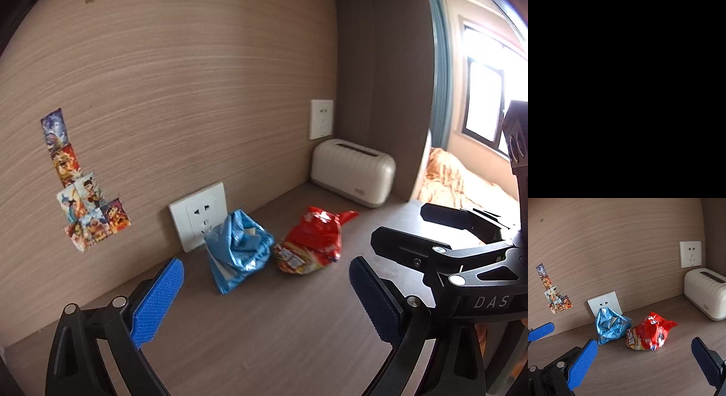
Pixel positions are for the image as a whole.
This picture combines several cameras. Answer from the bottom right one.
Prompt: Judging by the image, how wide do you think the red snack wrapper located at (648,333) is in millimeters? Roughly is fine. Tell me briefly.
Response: It measures about 71 mm.

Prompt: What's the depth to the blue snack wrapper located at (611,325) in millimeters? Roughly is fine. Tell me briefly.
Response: Roughly 252 mm.

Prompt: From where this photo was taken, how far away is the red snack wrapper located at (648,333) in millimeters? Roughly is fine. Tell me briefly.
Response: The camera is 224 mm from the red snack wrapper located at (648,333).

